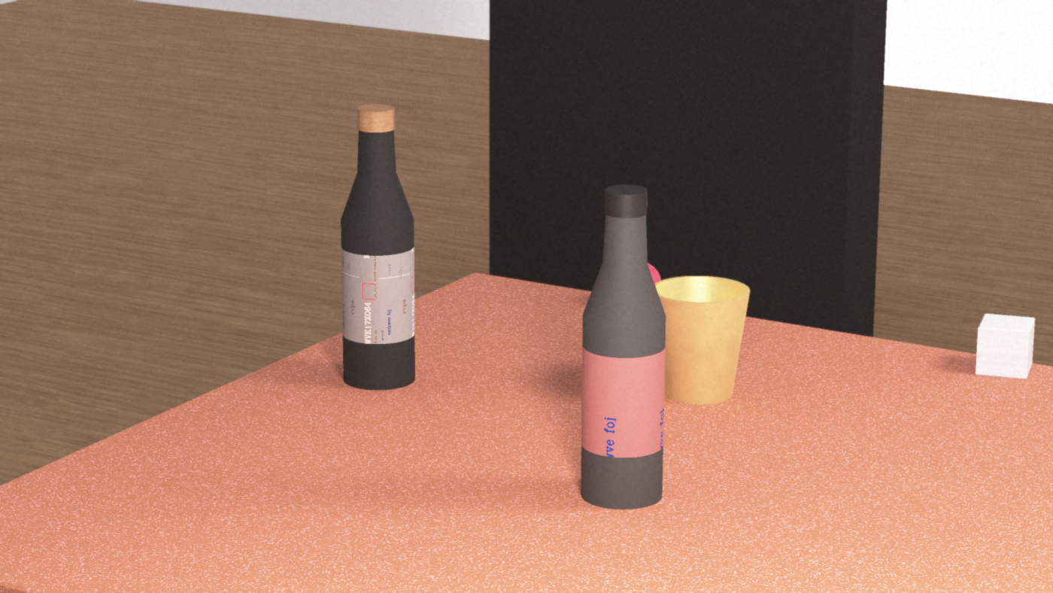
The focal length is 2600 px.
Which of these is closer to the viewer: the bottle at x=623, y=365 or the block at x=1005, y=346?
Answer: the bottle
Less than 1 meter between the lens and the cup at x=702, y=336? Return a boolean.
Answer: false
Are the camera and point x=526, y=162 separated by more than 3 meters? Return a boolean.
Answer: true
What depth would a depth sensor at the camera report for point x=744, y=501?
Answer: 1.90 meters
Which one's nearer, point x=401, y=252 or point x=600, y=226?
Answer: point x=401, y=252
